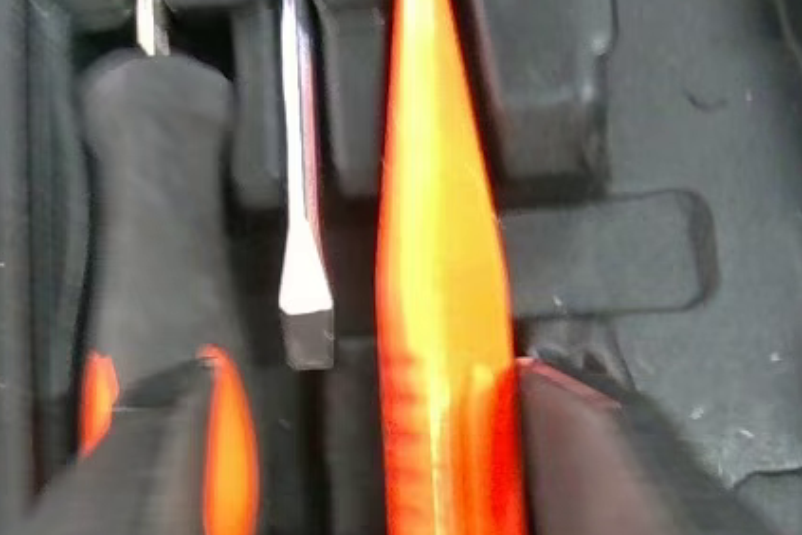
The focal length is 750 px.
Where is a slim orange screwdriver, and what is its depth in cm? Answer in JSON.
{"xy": [450, 456], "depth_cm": 9.6}
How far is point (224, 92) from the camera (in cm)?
11.8
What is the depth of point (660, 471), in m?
0.072
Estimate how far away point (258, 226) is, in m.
0.119
